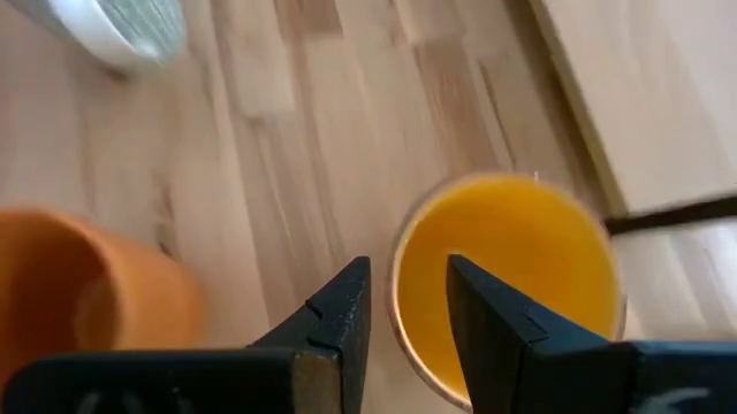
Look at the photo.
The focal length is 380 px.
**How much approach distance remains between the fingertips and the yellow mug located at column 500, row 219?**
That'd be 46 mm.

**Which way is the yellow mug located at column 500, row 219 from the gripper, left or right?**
Right!

